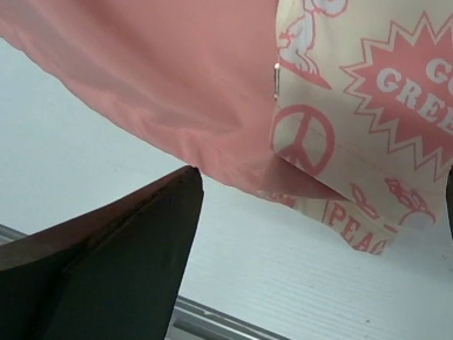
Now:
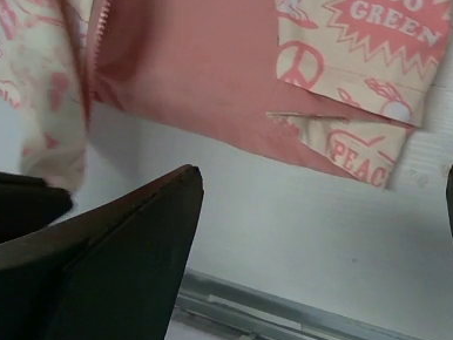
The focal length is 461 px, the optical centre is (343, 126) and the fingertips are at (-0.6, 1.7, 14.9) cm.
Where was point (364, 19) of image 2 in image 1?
[393, 95]
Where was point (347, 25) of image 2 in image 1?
[371, 96]
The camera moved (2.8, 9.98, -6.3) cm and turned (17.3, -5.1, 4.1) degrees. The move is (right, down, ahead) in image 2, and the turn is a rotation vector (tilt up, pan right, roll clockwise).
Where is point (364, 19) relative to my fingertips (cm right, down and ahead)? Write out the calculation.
Same point in image 1: (393, 95)
Lens distortion: small
With the camera's turn undone = (393, 95) rotated by (-17.3, 5.1, -4.1) degrees = (440, 232)
Shift in y = 232 - 19 = 213 px
Pixels from centre = 232 - 126 = 106 px
Depth = (focal length * move down - pixels from centre * move ahead) / shift = (461 * 9.98 - 106 * (-6.3)) / 213 = (4600.78 - (-667.8)) / 213 = 5268.58 / 213 = 24.7 cm
Right of the camera = (x - centre x) * depth / focal length = (364 - 343) * 24.7 / 461 = 1.1 cm
Down from the camera = (y - centre y) * depth / focal length = (19 - 126) * 24.7 / 461 = -5.7 cm
From the fingertips = (right, down, depth) - fingertips = (1.1, -5.7, 24.7) - (-0.6, 1.7, 14.9) = (1.7, -7.4, 9.8) cm
Would closing now pinch that exact spot? no
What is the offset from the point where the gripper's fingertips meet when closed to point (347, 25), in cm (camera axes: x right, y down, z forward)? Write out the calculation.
Same point in image 1: (371, 96)
Lens distortion: small
With the camera's turn undone = (371, 96) rotated by (-17.3, 5.1, -4.1) degrees = (417, 234)
Shift in y = 234 - 25 = 209 px
Pixels from centre = 234 - 126 = 108 px
Depth = (focal length * move down - pixels from centre * move ahead) / shift = (461 * 9.98 - 108 * (-6.3)) / 209 = (4600.78 - (-680.4)) / 209 = 5281.18 / 209 = 25.3 cm
Right of the camera = (x - centre x) * depth / focal length = (347 - 343) * 25.3 / 461 = 0.2 cm
Down from the camera = (y - centre y) * depth / focal length = (25 - 126) * 25.3 / 461 = -5.5 cm
From the fingertips = (right, down, depth) - fingertips = (0.2, -5.5, 25.3) - (-0.6, 1.7, 14.9) = (0.8, -7.2, 10.4) cm
Would closing now pinch that exact spot? no
